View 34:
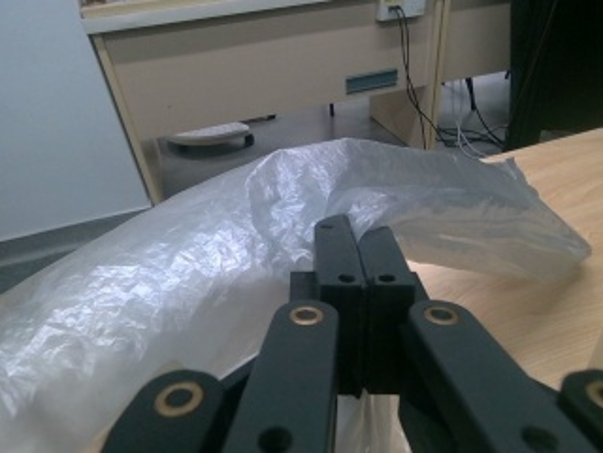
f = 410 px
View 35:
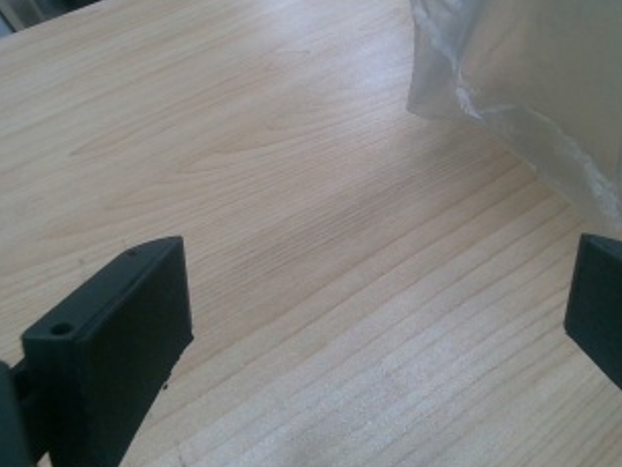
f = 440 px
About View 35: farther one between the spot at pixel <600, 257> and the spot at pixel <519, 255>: The spot at pixel <519, 255>.
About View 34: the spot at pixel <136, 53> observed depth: 1.25 m.
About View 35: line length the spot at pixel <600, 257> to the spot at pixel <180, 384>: 0.14 m.
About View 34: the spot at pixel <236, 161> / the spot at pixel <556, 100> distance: 1.28 m.
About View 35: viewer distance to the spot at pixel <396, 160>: 0.22 m.
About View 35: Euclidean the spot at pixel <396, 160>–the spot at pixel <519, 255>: 0.07 m.
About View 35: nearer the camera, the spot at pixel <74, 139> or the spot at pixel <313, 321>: The spot at pixel <313, 321>.
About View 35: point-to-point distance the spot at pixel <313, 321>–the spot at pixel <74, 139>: 0.19 m.
